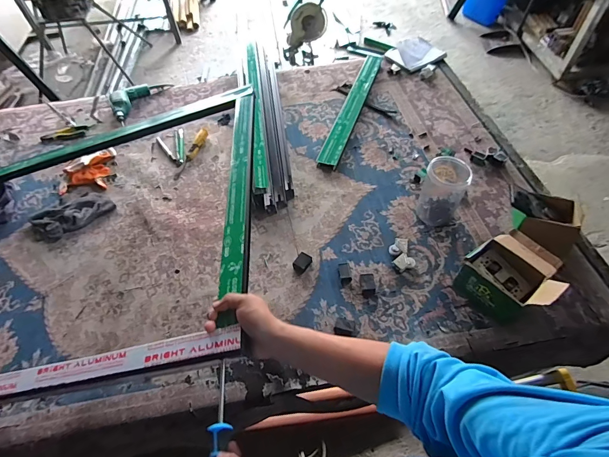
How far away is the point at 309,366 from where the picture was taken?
463mm

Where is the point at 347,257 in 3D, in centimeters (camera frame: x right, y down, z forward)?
(11.2, 7.4, 89.9)

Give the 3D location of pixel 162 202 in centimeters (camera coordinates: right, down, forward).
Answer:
(-42.9, -8.0, 104.4)

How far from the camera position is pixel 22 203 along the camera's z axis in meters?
1.084

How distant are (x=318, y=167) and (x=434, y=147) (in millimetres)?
387

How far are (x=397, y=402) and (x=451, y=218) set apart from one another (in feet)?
2.116

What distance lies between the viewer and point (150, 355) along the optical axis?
51.2 centimetres

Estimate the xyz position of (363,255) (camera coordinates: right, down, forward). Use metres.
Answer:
(0.154, 0.070, 0.900)

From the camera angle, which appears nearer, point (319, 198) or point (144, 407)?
point (144, 407)

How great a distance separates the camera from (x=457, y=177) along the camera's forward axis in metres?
0.903

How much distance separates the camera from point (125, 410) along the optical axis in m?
0.696

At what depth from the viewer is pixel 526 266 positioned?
30.41 inches

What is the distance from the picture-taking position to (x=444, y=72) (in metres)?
1.413

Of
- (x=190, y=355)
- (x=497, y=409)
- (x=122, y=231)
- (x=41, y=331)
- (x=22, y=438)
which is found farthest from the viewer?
(x=122, y=231)

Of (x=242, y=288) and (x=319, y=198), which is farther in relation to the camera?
(x=319, y=198)

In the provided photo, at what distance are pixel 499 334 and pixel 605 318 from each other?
0.840 feet

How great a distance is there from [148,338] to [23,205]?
66.8cm

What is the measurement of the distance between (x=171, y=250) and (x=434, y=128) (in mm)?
940

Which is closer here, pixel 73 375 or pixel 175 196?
pixel 73 375

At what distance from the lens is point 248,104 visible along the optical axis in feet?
2.824

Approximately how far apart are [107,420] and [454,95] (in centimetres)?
143.6

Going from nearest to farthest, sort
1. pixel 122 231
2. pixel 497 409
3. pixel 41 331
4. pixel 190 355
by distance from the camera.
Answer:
pixel 497 409
pixel 190 355
pixel 41 331
pixel 122 231

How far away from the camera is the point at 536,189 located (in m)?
1.021
